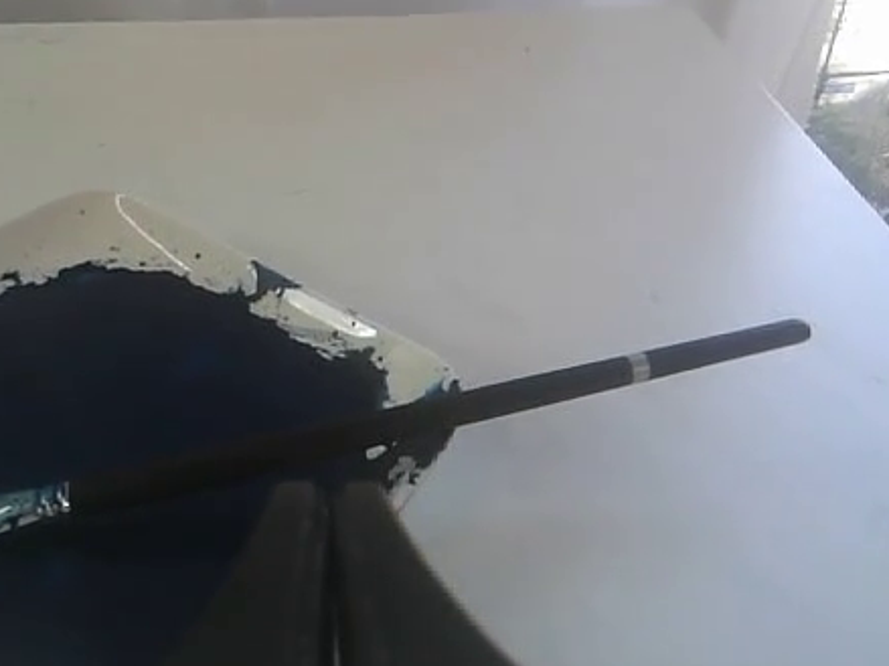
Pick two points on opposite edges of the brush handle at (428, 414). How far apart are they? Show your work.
Physical size: about 23.9 cm
Endpoints: (71, 502), (805, 322)
Size in the image = sqrt((805 - 71)^2 + (502 - 322)^2) = 756 px
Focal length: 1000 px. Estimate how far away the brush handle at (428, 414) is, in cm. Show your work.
Distance from the camera = focal length * physical size / size in the image = 1000 * 23.9 / 756 = 31.6 cm
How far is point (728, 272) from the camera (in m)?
0.437
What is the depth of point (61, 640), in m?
0.290
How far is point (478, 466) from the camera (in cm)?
34.4
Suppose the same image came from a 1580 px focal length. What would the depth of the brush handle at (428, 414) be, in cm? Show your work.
Distance from the camera = focal length * physical size / size in the image = 1580 * 23.9 / 756 = 49.9 cm
